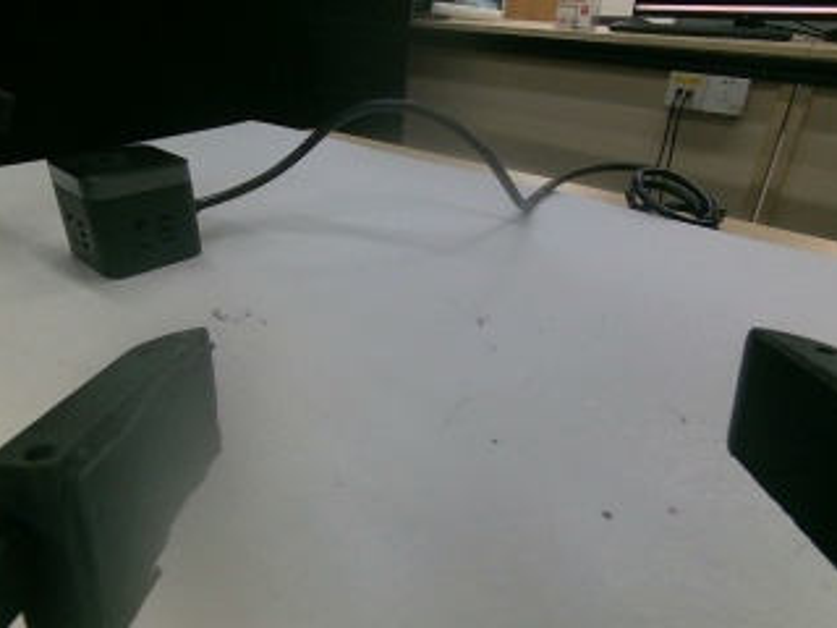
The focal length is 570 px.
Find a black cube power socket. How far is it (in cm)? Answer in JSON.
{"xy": [124, 208], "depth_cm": 29.9}
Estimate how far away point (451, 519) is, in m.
0.18
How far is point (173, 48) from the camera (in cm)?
95.1
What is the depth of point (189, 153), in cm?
54.7
